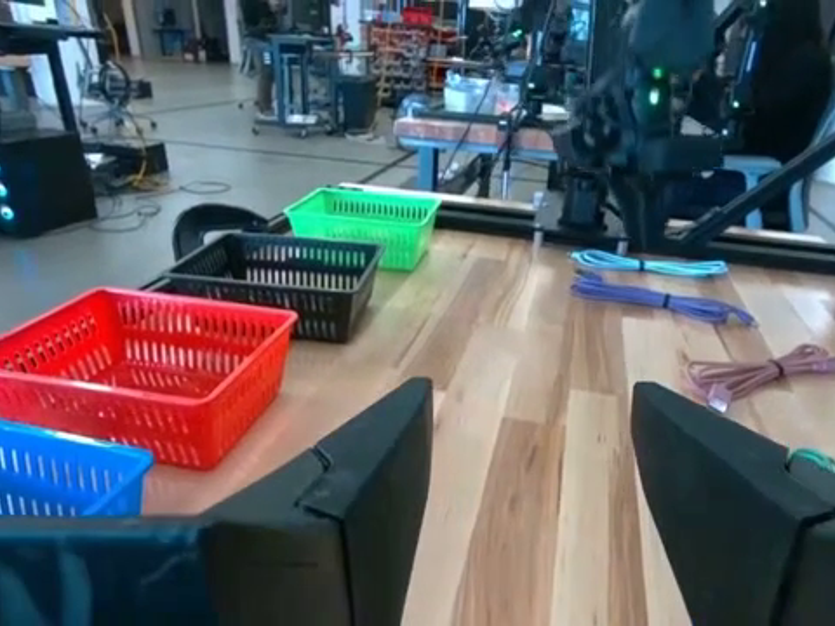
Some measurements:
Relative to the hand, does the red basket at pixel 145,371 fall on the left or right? left
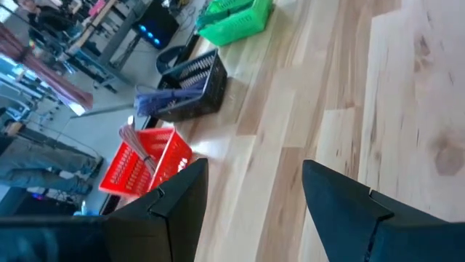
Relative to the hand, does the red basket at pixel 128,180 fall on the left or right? left
